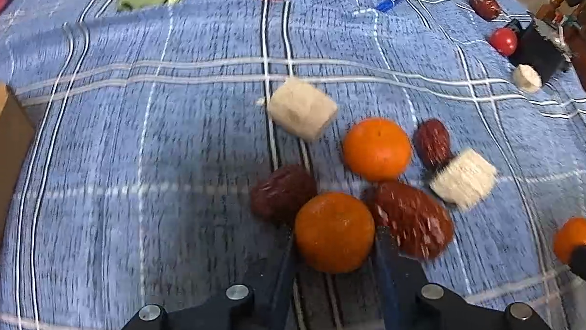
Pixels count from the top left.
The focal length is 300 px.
Estimate the camera's range to the tangerine seen at [335, 225]. -> 10.7 cm.
What gripper opening do I need for the tangerine seen at [335, 225]? -> 3.0 cm.
